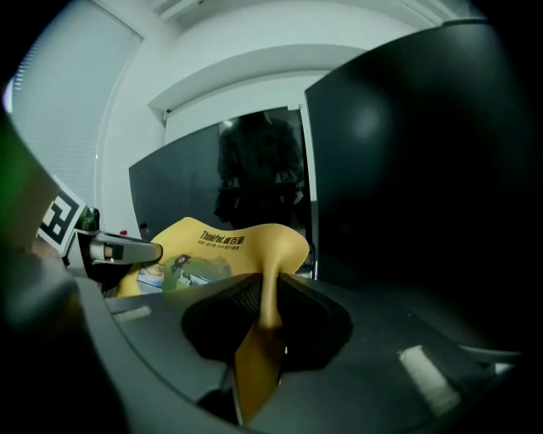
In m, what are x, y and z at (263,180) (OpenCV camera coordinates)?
(-0.017, -0.069, 0.249)

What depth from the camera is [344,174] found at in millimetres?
128

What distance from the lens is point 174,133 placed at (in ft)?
1.96

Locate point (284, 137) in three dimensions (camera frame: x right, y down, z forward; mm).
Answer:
(25, -149, 224)

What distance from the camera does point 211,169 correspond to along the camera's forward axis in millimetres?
259

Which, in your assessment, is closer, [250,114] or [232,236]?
[232,236]

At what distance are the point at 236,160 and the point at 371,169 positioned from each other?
23.3cm

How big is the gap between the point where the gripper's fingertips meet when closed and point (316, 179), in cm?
12.6

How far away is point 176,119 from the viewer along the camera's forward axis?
1.907ft

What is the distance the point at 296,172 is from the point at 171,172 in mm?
310

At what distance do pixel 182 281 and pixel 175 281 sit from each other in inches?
0.55

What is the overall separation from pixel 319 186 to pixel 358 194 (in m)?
0.05

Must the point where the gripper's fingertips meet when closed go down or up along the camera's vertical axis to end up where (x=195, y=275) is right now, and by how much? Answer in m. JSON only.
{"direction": "down", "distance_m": 0.025}

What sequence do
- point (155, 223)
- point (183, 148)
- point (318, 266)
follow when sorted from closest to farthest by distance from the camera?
1. point (318, 266)
2. point (183, 148)
3. point (155, 223)

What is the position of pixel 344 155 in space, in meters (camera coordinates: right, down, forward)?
(0.081, -0.067, 0.125)

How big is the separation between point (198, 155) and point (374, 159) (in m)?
0.32

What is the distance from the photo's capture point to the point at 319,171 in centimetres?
14.8

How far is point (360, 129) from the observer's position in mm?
108

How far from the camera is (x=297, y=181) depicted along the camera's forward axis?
9.45 inches

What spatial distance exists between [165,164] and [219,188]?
18.8cm

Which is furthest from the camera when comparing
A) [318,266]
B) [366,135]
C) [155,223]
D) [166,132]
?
[166,132]

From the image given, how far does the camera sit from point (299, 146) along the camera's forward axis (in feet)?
0.73

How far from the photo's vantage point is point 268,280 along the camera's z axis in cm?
9.9

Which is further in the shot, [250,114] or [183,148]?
[183,148]

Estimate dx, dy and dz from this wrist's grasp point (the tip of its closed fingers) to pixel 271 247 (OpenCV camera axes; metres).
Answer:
(0.006, -0.021, 0.017)

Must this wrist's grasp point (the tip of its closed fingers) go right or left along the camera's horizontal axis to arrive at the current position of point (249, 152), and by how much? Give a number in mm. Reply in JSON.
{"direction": "left", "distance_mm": 39}
